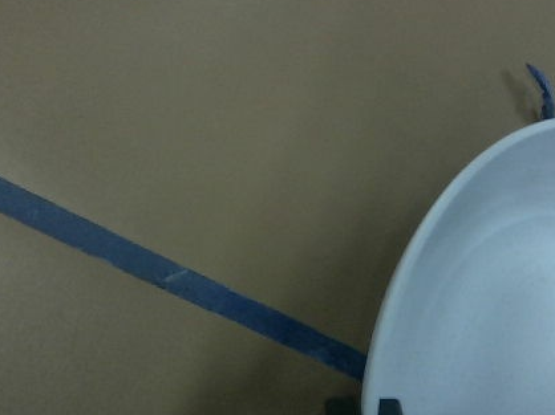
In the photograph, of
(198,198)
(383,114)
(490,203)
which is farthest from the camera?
(383,114)

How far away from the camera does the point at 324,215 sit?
9.05 inches

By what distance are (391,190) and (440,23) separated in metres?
0.074

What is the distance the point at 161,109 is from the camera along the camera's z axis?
217mm

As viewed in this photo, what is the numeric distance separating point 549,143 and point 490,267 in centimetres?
4.5

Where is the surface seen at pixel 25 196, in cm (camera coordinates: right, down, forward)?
(-8.0, -0.3, 20.2)

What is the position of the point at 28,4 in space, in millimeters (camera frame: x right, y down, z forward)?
(-81, -66, 207)

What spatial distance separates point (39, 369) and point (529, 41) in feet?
0.763

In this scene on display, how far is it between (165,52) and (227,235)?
0.068m

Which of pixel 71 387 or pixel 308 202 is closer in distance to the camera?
pixel 71 387

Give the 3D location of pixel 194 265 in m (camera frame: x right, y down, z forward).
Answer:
(-0.029, 0.020, 0.215)

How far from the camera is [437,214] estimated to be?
0.559 ft

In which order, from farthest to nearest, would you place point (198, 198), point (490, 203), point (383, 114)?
1. point (383, 114)
2. point (198, 198)
3. point (490, 203)

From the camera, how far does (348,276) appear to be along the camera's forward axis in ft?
0.755

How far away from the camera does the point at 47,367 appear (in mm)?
199

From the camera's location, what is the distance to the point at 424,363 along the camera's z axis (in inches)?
7.53

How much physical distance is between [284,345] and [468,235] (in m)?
0.076

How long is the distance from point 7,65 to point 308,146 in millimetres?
104

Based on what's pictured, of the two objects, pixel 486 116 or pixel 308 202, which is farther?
pixel 486 116

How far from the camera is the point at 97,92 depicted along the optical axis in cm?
21.1

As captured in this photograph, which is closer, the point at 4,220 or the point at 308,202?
the point at 4,220

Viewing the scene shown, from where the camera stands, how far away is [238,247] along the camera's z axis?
22.0cm

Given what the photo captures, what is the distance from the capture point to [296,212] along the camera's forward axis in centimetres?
22.7
